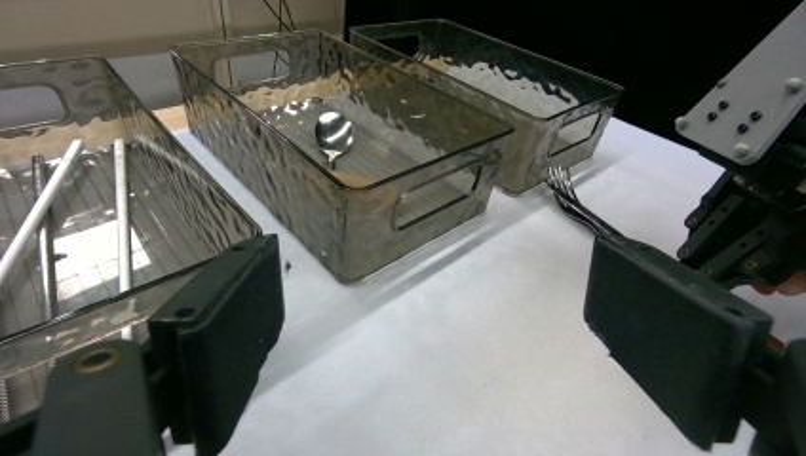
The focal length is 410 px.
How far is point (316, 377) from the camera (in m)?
0.22
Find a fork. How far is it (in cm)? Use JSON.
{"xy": [580, 213], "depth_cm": 35.2}
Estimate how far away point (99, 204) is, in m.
0.30
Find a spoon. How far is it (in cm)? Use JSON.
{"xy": [333, 128], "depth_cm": 37.9}
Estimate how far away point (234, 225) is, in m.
0.21
